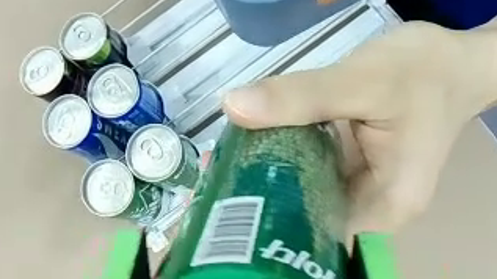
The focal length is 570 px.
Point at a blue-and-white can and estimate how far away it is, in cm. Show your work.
Pixel: (123, 99)
Endpoints: (116, 125), (139, 78)
Span in the image = √((139 − 116)² + (125 − 78)²) = 52 px
Physical span ≈ 4.8 cm
Depth = focal length × physical span ÷ span in the image = 570 × 4.8 ÷ 52 = 52.6 cm
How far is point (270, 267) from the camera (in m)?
0.110
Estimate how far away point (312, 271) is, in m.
0.115
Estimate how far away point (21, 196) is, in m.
0.658
